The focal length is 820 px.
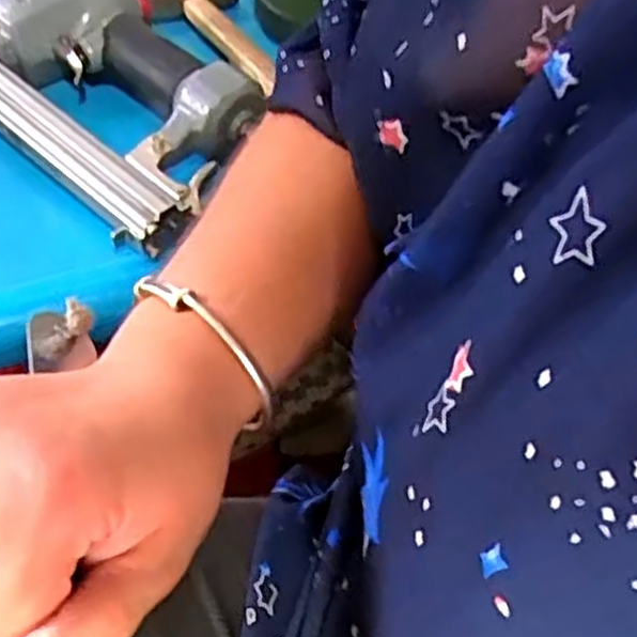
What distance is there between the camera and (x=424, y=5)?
296 millimetres

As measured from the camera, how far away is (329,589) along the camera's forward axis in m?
0.317

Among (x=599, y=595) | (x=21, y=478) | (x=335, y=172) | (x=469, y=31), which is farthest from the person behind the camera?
(x=335, y=172)

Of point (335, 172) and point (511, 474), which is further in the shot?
point (335, 172)

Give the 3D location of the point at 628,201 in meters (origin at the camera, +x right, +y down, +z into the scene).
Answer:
(0.067, -0.024, 0.196)

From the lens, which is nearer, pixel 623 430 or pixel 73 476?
pixel 623 430

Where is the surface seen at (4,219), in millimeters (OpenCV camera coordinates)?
(-192, -59, 495)

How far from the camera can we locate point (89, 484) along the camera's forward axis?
20.2 centimetres

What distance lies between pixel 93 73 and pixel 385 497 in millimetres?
443

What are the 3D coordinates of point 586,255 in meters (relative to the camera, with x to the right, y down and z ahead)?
(0.061, -0.013, 0.202)

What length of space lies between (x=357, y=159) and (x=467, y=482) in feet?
0.529

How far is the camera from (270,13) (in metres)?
0.664

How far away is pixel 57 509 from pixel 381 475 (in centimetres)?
10.1

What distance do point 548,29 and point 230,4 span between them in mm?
510

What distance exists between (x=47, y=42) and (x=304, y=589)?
420mm

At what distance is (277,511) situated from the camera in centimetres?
36.6

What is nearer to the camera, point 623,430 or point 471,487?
point 623,430

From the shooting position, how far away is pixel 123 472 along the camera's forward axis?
212 millimetres

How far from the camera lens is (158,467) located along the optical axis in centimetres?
22.3

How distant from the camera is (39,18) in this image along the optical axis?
559mm

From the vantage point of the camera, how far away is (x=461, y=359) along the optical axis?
0.225m

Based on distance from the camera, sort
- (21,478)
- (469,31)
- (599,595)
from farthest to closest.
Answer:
(469,31) > (21,478) > (599,595)

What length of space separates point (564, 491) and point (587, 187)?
0.070 meters
